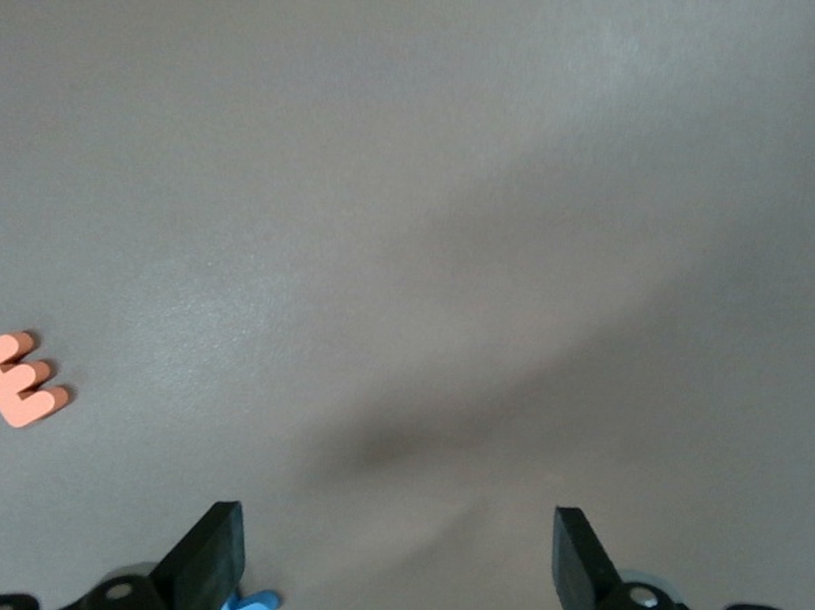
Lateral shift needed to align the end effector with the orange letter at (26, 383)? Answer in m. 0.136 meters to the left.
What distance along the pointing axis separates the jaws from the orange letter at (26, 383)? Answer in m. 0.028 meters.
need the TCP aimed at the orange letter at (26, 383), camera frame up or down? Up.
